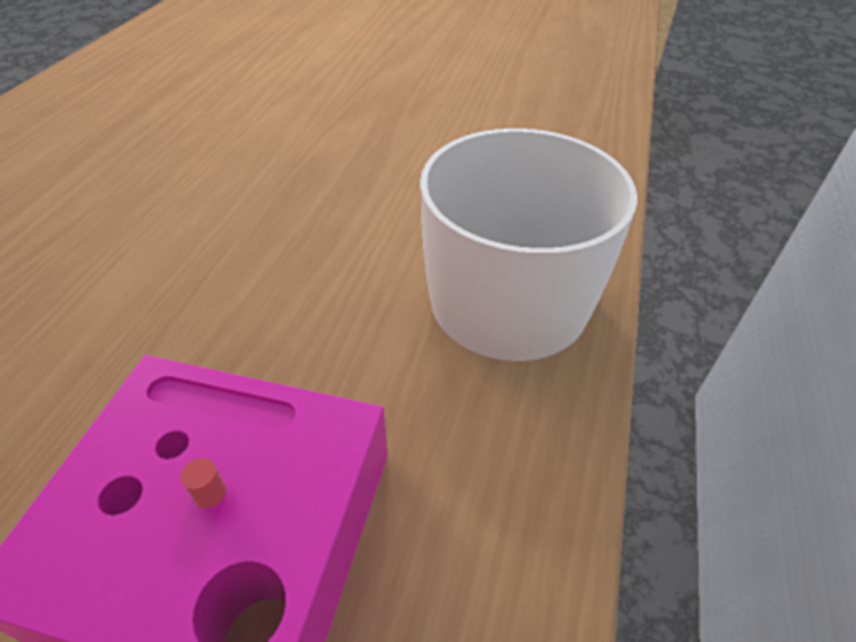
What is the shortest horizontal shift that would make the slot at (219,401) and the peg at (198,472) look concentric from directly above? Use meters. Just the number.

0.042

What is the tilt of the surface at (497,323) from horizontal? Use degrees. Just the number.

85

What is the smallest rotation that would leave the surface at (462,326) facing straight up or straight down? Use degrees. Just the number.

83

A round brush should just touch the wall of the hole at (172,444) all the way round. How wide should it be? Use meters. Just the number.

0.013

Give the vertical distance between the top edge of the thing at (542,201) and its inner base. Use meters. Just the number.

0.080

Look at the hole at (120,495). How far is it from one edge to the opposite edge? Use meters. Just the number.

0.016

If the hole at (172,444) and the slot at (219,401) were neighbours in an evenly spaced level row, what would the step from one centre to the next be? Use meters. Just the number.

0.025

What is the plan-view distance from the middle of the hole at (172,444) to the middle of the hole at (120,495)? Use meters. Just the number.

0.025

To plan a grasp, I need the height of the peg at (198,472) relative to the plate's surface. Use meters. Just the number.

0.016

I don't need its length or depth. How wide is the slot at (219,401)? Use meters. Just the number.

0.014

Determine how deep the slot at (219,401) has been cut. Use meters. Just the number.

0.004

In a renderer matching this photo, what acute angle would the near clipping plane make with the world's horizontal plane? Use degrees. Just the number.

43

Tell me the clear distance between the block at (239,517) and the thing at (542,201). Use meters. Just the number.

0.073

